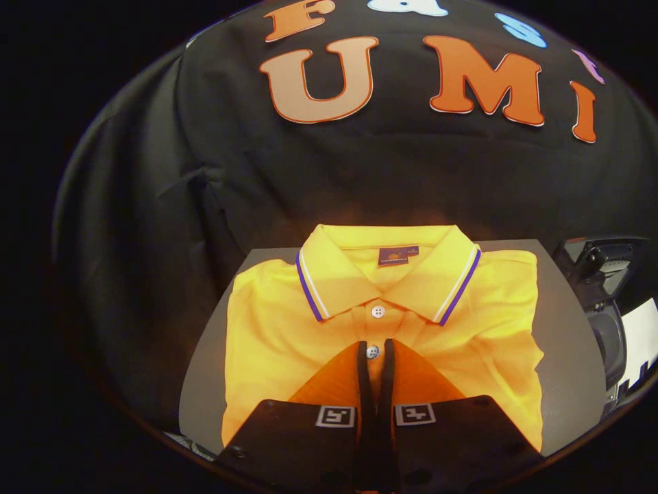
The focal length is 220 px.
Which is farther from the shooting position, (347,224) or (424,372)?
(347,224)

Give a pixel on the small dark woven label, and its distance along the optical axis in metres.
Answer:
(398,255), 0.216 metres

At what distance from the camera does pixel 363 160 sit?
0.561 metres

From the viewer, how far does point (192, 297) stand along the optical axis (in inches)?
22.18

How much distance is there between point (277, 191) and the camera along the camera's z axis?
2.202ft

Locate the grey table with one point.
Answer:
[568,357]

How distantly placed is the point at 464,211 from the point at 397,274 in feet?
1.828

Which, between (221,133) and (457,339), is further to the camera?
(221,133)

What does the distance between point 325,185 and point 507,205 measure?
600 mm

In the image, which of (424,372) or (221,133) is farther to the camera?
(221,133)

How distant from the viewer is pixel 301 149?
56.8cm

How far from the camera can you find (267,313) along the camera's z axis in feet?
0.614

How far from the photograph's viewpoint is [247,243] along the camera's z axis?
0.694m

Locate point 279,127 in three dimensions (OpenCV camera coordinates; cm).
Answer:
(-16.1, -38.0, 52.8)

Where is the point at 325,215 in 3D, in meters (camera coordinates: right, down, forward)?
(-0.014, -0.114, 0.706)

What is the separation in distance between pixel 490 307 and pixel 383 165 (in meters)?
0.527

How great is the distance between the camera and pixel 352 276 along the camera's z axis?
19.0 centimetres

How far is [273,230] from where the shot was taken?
74.8 centimetres

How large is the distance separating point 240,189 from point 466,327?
678mm
